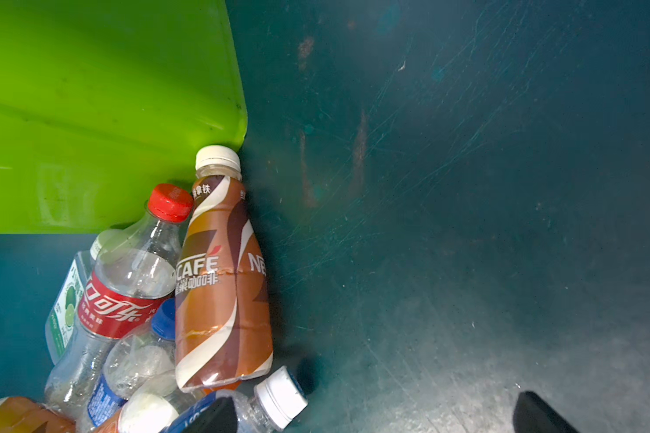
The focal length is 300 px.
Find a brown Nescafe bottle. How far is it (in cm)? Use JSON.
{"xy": [225, 348], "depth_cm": 17.7}
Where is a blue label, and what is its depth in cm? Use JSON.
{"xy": [105, 402], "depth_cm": 24.2}
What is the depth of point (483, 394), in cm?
15.8
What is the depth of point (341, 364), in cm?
20.0
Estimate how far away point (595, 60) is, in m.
0.141
